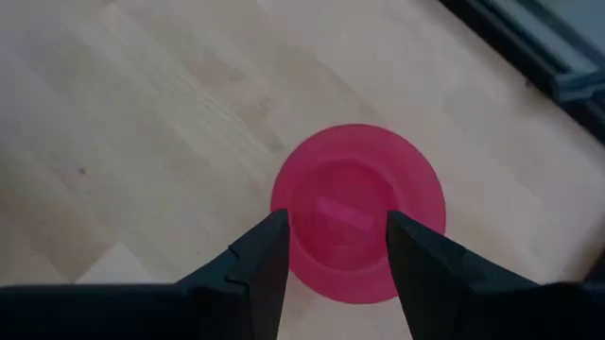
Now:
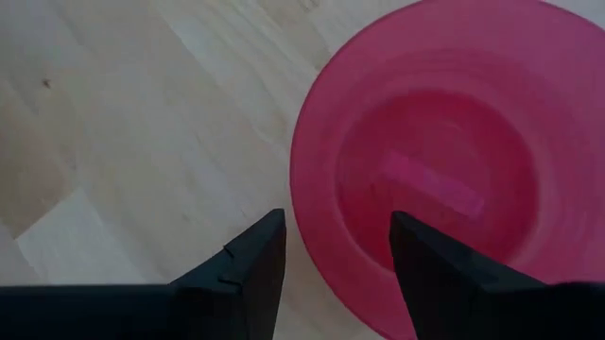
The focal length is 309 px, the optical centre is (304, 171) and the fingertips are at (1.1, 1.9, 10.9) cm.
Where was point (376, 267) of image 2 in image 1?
[322, 267]
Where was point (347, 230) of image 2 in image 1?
[300, 245]
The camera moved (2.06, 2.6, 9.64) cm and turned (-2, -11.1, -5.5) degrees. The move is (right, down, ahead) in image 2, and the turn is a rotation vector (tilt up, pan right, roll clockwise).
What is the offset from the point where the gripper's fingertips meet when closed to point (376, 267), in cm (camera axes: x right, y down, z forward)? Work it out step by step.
Same point in image 1: (322, 267)
Lens distortion: small
Without the rotation = (322, 267) rotated by (2, 11.1, 5.5) degrees = (374, 262)
Shift in y = 262 - 267 = -5 px, too small to triangulate
Depth by eye ≈ 12.9 cm
Right of the camera = (x - centre x) * depth / focal length = (376 - 304) * 12.9 / 309 = 3.0 cm
Down from the camera = (y - centre y) * depth / focal length = (267 - 171) * 12.9 / 309 = 4.0 cm
From the fingertips = (right, down, depth) - fingertips = (3.0, 4.0, 12.9) - (1.1, 1.9, 10.9) = (1.9, 2.1, 2.0) cm
Would the fingertips close on that exact spot? no
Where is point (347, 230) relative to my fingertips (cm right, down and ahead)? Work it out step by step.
Same point in image 1: (300, 245)
Lens distortion: small
Without the rotation = (300, 245) rotated by (2, 11.1, 5.5) degrees = (354, 237)
Shift in x = 354 - 347 = 7 px, too small to triangulate
Depth by eye ≈ 13.2 cm
Right of the camera = (x - centre x) * depth / focal length = (347 - 304) * 13.2 / 309 = 1.8 cm
Down from the camera = (y - centre y) * depth / focal length = (230 - 171) * 13.2 / 309 = 2.5 cm
From the fingertips = (right, down, depth) - fingertips = (1.8, 2.5, 13.2) - (1.1, 1.9, 10.9) = (0.7, 0.6, 2.3) cm
Would the fingertips close on that exact spot? no
